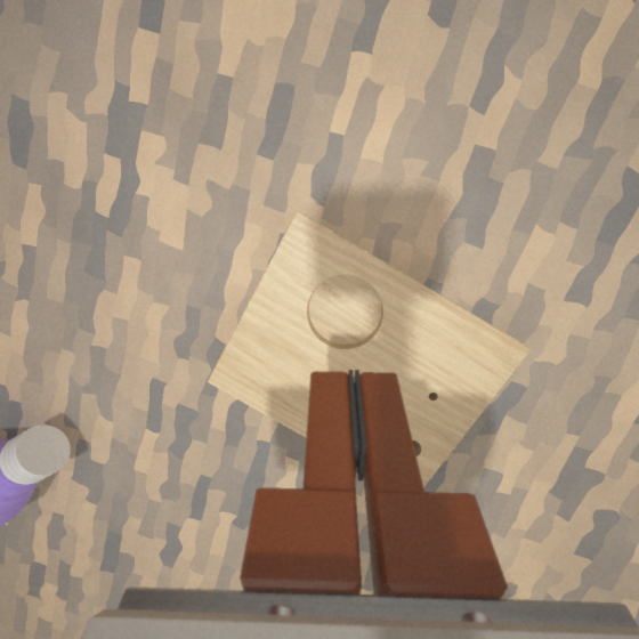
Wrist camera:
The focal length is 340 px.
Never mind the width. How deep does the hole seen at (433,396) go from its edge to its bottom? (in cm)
~0.9 cm

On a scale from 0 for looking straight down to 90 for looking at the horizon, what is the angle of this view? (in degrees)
~13°

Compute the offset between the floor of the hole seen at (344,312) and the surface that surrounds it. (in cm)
~0.9 cm

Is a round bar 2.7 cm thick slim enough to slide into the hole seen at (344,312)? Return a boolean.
True

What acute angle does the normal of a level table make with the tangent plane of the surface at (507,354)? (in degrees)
~90°

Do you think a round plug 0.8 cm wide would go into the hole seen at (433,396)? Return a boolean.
False

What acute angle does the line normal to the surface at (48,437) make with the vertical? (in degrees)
~90°

